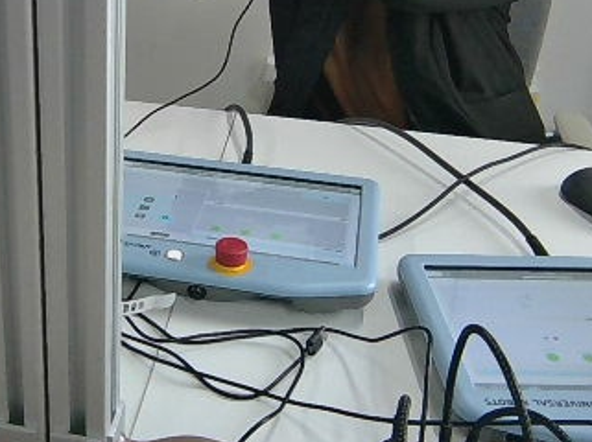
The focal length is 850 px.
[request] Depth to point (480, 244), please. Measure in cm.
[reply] 89.2cm
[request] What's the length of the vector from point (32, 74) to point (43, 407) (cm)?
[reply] 17.7cm
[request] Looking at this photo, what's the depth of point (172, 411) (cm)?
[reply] 64.0cm
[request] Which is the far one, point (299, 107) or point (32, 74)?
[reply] point (299, 107)
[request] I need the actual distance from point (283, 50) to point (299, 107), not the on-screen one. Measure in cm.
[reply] 9.8cm
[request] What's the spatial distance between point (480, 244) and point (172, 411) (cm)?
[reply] 39.2cm
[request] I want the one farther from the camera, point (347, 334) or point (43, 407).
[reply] point (347, 334)
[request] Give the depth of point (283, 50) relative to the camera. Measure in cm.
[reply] 139.9cm
